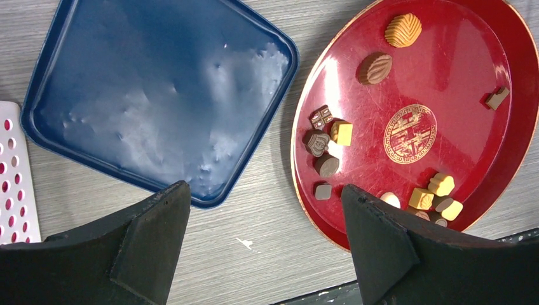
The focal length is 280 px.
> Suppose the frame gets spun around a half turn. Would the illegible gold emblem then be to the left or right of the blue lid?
Left.
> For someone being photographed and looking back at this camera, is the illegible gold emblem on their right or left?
Left.
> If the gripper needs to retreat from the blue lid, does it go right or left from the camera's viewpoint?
Right.
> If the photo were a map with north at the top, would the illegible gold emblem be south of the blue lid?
Yes.
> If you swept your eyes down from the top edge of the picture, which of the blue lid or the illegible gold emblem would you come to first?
The blue lid.
